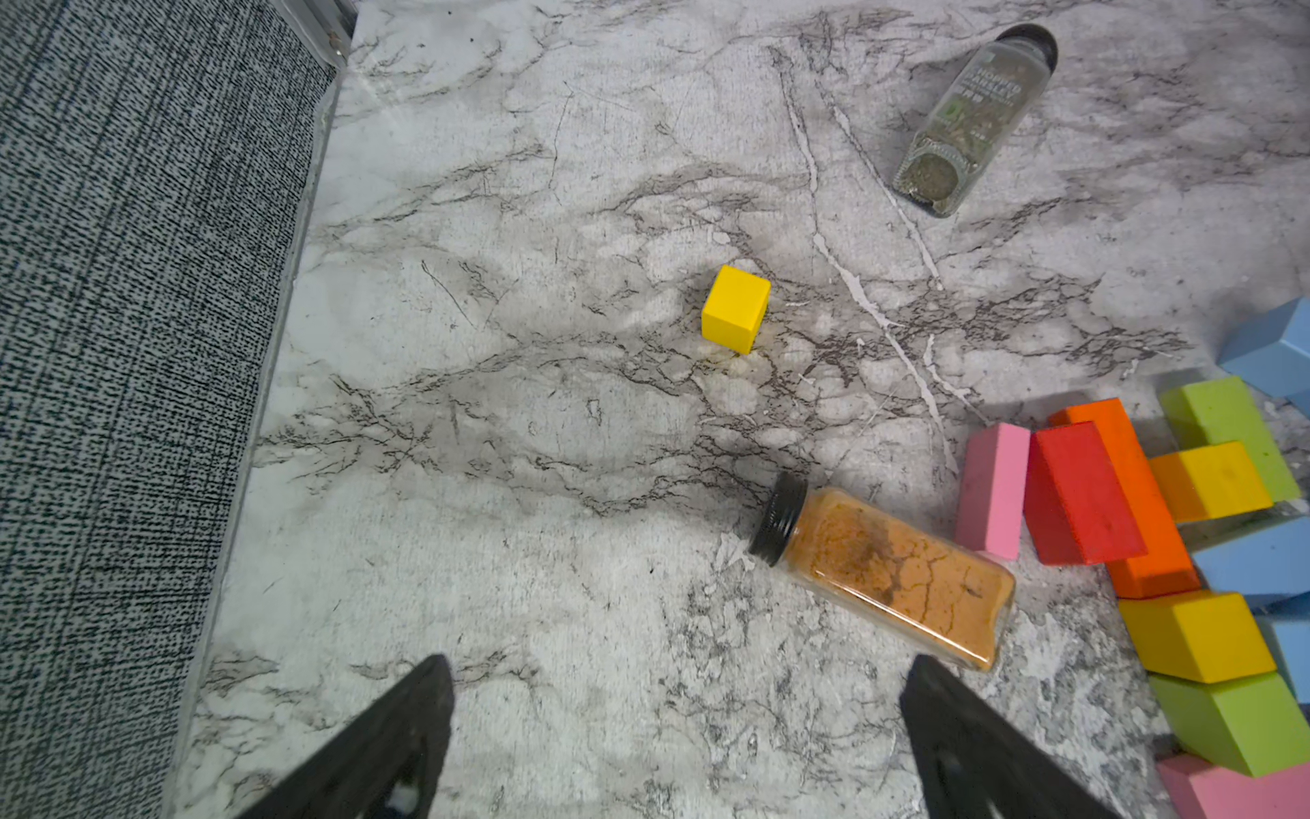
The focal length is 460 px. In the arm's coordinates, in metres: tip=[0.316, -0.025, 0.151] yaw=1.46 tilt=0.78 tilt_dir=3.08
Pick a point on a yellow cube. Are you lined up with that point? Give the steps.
Yellow cube: pixel (739, 294)
Spot straight below the gripper: (681, 615)
Gap right in the image ≈ 0.032 m
Gap up in the image ≈ 0.152 m
Image right, in the arm's axes = (cos(yaw), sin(yaw)) = (cos(1.46), sin(1.46)) = (0.111, 0.994)
Image up, in the arm's axes = (-sin(yaw), cos(yaw)) = (-0.994, 0.111)
Move = gap right * image right + gap up * image up = 0.032 * (0.111, 0.994) + 0.152 * (-0.994, 0.111) = (-0.148, 0.049) m
New position = tip + move = (0.316, -0.025) + (-0.148, 0.049) = (0.168, 0.024) m
Distance to move = sqrt((-0.148)^2 + 0.049^2) = 0.156 m
Lined up (within 0.02 m)? 0.156 >= 0.02, so no
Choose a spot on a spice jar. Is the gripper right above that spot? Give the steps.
Spice jar: pixel (894, 572)
Spot straight below the gripper: (681, 615)
Gap right in the image ≈ 0.090 m
Gap up in the image ≈ 0.019 m
Image right, in the arm's axes = (cos(yaw), sin(yaw)) = (cos(1.46), sin(1.46)) = (0.111, 0.994)
Image up, in the arm's axes = (-sin(yaw), cos(yaw)) = (-0.994, 0.111)
Move = gap right * image right + gap up * image up = 0.090 * (0.111, 0.994) + 0.019 * (-0.994, 0.111) = (-0.009, 0.092) m
New position = tip + move = (0.316, -0.025) + (-0.009, 0.092) = (0.307, 0.067) m
Distance to move = sqrt((-0.009)^2 + 0.092^2) = 0.092 m
Lined up (within 0.02 m)? 0.092 >= 0.02, so no
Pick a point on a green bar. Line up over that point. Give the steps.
Green bar: pixel (1212, 413)
Spot straight below the gripper: (681, 615)
Gap right in the image ≈ 0.263 m
Gap up in the image ≈ 0.090 m
Image right, in the arm's axes = (cos(yaw), sin(yaw)) = (cos(1.46), sin(1.46)) = (0.111, 0.994)
Image up, in the arm's axes = (-sin(yaw), cos(yaw)) = (-0.994, 0.111)
Move = gap right * image right + gap up * image up = 0.263 * (0.111, 0.994) + 0.090 * (-0.994, 0.111) = (-0.060, 0.271) m
New position = tip + move = (0.316, -0.025) + (-0.060, 0.271) = (0.256, 0.246) m
Distance to move = sqrt((-0.060)^2 + 0.271^2) = 0.278 m
Lined up before the move (within 0.02 m)? 0.278 >= 0.02, so no
